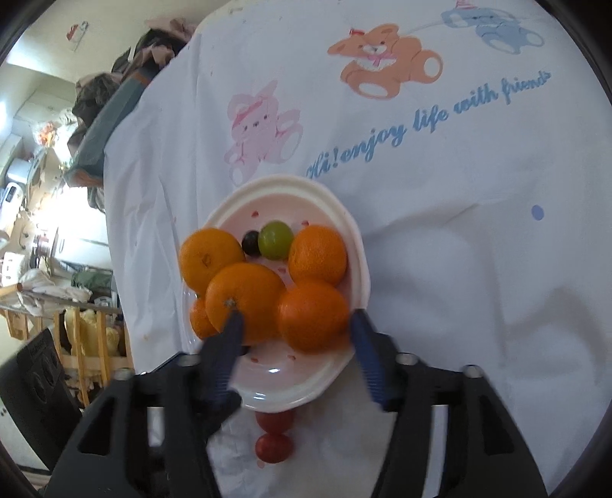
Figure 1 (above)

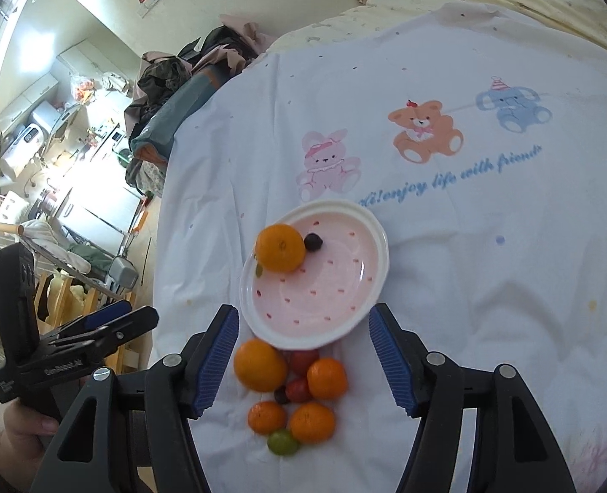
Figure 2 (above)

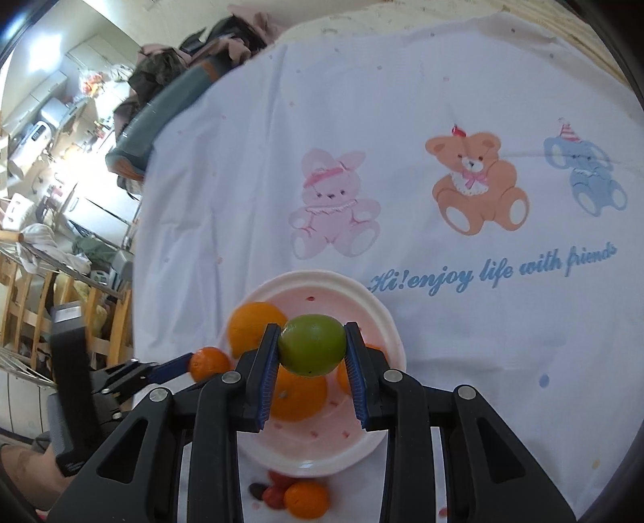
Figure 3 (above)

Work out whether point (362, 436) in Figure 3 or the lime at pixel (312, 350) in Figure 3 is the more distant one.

point (362, 436) in Figure 3

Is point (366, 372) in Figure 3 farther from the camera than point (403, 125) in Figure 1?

no

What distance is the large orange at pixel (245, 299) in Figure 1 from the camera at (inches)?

about 5.9 inches

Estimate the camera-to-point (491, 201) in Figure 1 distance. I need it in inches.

about 4.1 inches

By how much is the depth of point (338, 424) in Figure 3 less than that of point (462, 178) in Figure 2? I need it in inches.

3.0 inches

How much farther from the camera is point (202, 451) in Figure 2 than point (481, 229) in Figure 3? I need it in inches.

1.9 inches

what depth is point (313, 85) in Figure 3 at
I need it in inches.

about 14.5 inches

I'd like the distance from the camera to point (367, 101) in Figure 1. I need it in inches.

about 6.6 inches

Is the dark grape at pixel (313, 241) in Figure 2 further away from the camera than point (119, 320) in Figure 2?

yes

